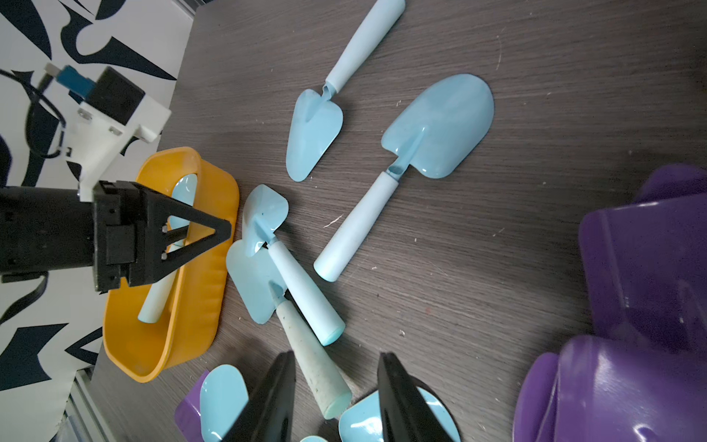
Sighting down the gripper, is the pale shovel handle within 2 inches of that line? no
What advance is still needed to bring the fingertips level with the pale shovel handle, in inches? 2.6 inches
